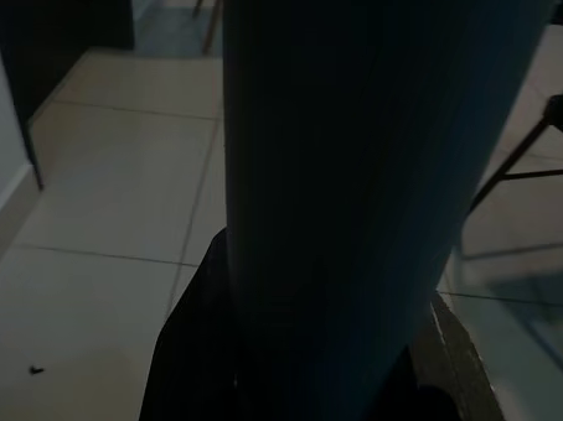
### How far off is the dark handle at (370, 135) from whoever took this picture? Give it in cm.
Approx. 5 cm.

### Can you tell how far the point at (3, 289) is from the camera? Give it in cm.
Approx. 92 cm.

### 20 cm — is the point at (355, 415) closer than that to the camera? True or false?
True.

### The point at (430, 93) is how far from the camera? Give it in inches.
Approx. 2 in.

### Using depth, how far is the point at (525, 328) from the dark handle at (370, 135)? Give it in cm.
Approx. 109 cm.

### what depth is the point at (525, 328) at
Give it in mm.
Approx. 1000 mm.

